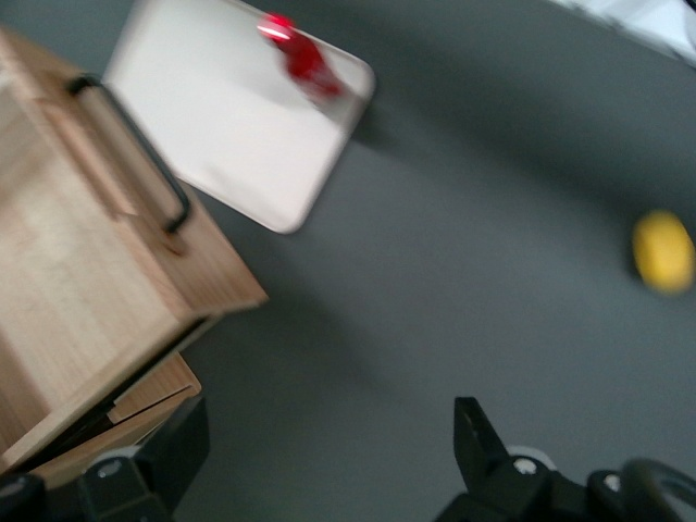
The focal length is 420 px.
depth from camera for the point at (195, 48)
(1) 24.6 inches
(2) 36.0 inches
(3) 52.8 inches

1

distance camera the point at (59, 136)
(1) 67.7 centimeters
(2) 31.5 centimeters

2

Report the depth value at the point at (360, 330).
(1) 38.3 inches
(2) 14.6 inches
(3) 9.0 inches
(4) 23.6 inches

4

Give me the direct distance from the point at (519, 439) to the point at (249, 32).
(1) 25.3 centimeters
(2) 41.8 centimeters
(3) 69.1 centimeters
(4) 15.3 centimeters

3

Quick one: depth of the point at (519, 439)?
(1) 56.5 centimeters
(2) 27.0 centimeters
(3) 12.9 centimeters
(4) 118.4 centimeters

1

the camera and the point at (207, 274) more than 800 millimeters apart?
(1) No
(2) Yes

1

